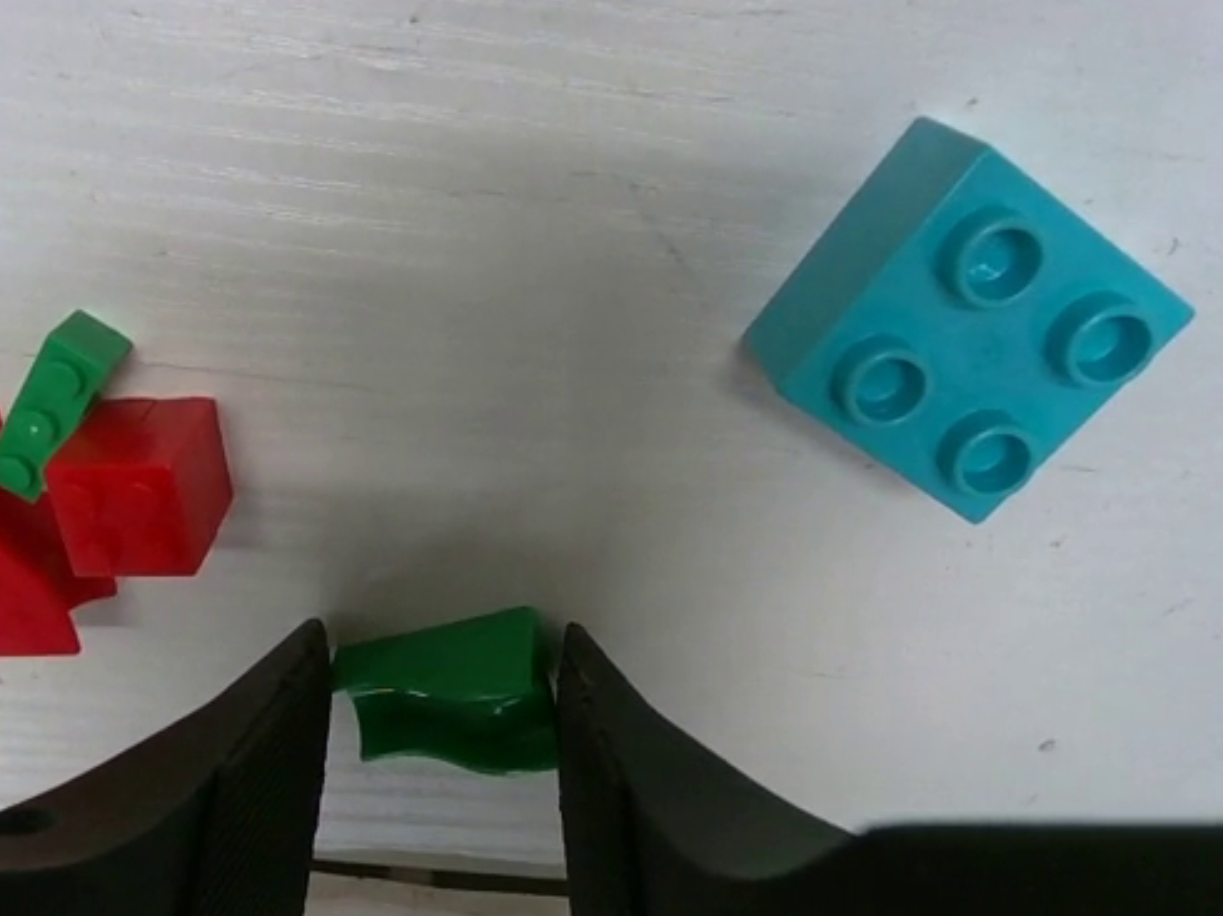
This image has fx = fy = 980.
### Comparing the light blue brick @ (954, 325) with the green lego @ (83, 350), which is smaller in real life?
the green lego

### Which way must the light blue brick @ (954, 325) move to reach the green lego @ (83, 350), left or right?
left

